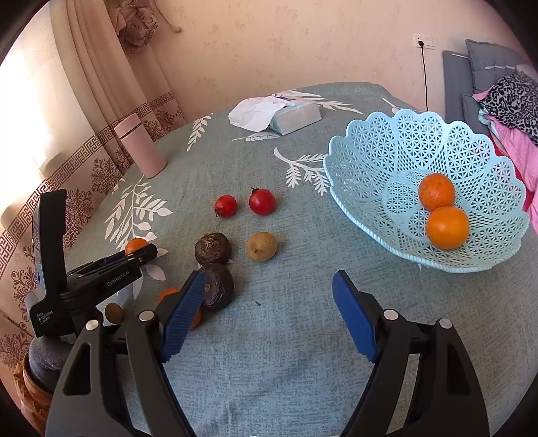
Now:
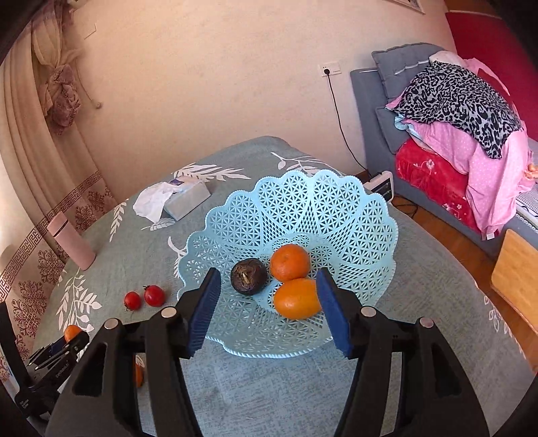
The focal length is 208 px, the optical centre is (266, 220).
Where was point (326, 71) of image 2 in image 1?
[420, 42]
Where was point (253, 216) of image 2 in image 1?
[389, 142]
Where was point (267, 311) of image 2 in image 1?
[408, 237]
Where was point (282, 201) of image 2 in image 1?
[417, 137]
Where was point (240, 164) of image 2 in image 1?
[348, 100]
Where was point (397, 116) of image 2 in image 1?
[482, 109]
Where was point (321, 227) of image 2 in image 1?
[451, 173]
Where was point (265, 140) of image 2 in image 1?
[372, 86]
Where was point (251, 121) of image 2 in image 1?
[342, 70]
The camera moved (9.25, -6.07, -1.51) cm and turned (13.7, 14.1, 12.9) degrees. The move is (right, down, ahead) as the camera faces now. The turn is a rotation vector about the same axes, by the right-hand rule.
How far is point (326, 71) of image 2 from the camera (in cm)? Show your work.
In image 1: (420, 42)
Lens distortion: too large to triangulate
Depth ~ 104.4 cm
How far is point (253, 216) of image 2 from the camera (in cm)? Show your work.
In image 1: (389, 142)
Lens distortion: too large to triangulate
Depth ~ 27.2 cm
